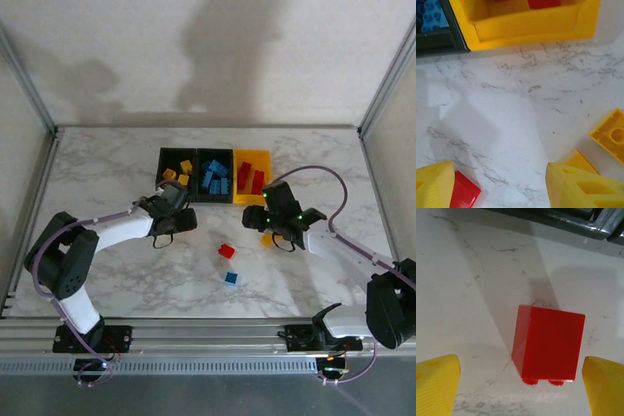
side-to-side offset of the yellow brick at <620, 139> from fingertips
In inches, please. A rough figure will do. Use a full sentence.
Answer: Laterally, the yellow brick at <620, 139> lies away from the gripper tips by 4 in to the right.
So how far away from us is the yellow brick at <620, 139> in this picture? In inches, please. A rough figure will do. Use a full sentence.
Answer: The yellow brick at <620, 139> has a depth from the camera of 5 in.
